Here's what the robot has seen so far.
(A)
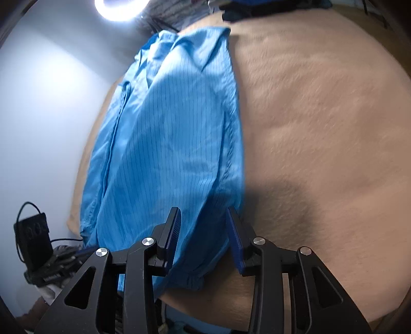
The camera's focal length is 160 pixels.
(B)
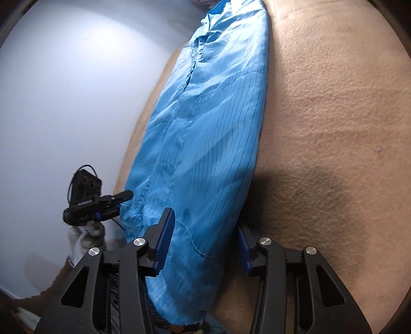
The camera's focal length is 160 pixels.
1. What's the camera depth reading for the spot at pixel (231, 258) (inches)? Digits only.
4.5
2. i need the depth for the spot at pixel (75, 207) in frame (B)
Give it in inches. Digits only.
8.1
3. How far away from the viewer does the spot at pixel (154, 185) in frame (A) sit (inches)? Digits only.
6.1
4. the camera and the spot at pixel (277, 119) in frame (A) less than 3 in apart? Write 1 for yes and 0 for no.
0
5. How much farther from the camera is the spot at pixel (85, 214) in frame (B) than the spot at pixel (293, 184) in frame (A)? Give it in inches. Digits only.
4.0
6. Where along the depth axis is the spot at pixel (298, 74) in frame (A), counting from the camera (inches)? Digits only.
5.2
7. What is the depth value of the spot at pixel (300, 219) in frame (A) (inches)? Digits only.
4.0
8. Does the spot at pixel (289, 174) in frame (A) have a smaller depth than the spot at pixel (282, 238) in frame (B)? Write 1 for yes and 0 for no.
0
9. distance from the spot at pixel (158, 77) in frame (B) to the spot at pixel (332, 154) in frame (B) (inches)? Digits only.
26.9
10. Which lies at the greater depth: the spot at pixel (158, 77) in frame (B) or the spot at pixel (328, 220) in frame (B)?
spot at pixel (158, 77) in frame (B)
